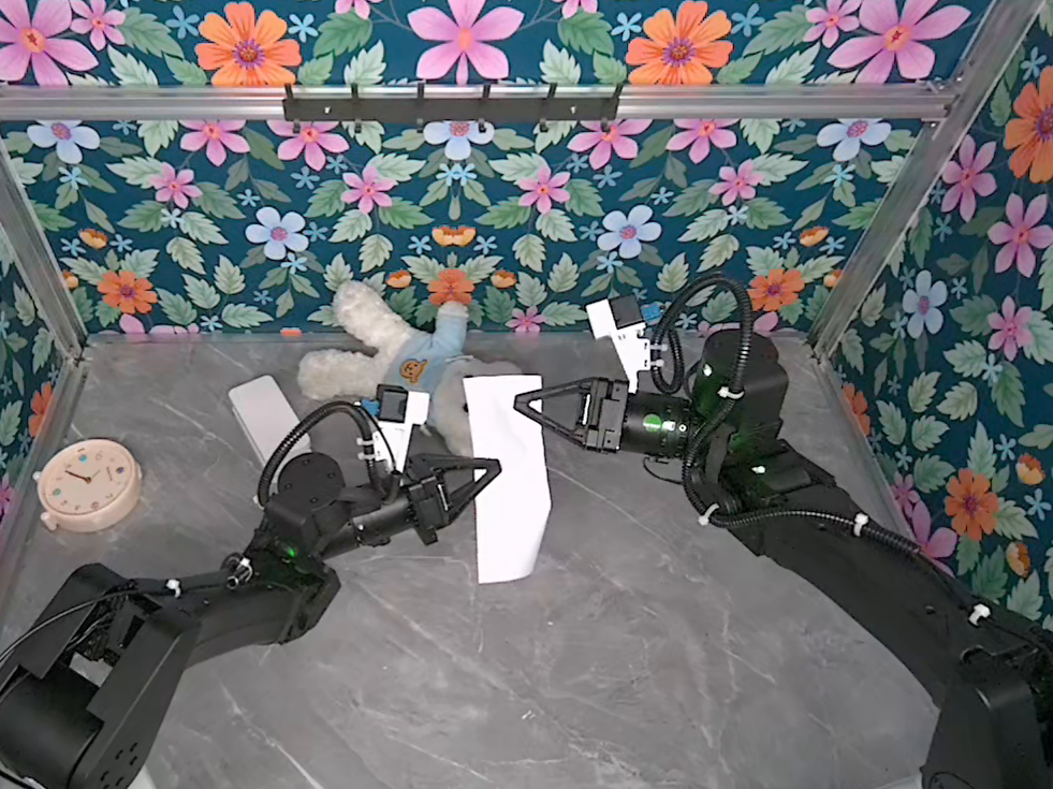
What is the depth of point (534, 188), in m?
1.069
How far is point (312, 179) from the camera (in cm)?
105.2
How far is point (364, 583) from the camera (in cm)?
96.6
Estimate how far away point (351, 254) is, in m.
1.146
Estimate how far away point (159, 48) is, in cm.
90.8
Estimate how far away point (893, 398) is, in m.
1.106
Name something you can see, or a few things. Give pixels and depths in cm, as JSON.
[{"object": "beige round clock", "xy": [85, 484], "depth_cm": 102.3}, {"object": "black hook rail", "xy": [355, 108], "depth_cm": 93.5}]
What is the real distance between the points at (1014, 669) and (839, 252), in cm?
83.1
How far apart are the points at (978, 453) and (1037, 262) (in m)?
0.232
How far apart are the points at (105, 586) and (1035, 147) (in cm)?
102.5
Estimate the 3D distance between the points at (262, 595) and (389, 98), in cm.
61.7
